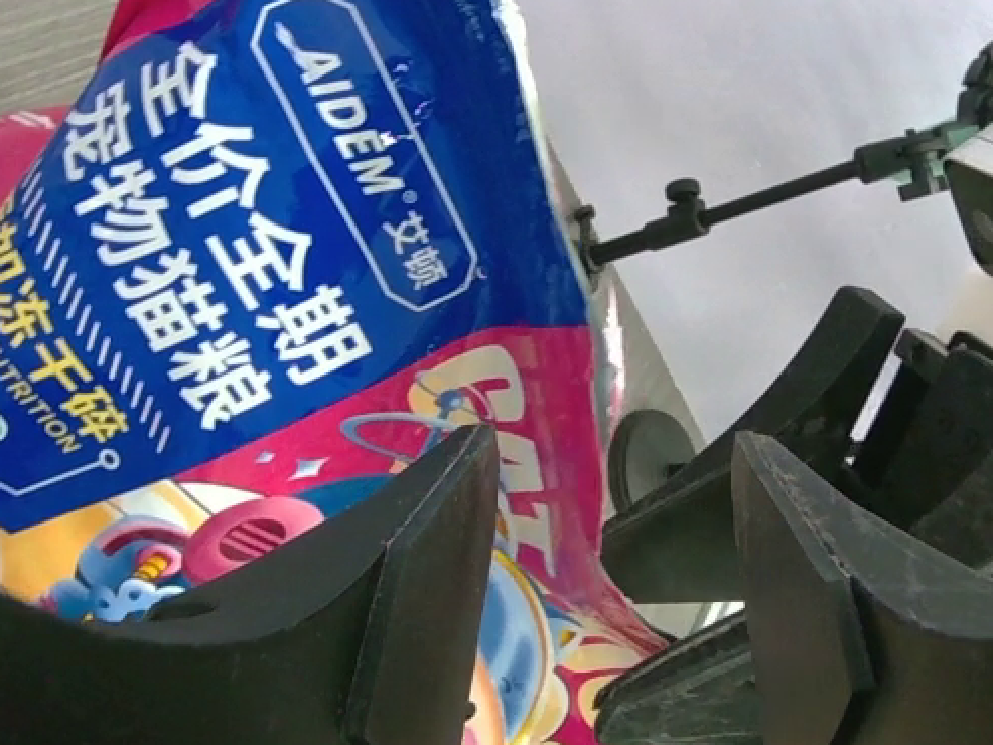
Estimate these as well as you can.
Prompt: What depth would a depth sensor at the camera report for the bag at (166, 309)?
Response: approx. 183 millimetres

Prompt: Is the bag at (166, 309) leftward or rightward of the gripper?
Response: left

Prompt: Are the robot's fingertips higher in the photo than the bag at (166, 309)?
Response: no

